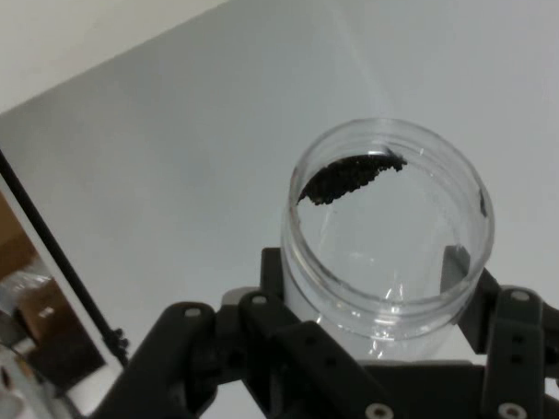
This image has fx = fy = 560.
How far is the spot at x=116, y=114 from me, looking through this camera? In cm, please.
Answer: 111.6 centimeters.
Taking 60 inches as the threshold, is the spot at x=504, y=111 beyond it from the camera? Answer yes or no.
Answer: no
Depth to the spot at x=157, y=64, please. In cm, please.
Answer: Roughly 111.3 centimeters.
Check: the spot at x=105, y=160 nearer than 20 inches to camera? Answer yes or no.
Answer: no
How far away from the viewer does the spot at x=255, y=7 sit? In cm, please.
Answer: It's 110.2 centimeters away.
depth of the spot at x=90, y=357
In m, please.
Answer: About 1.738 meters from the camera.
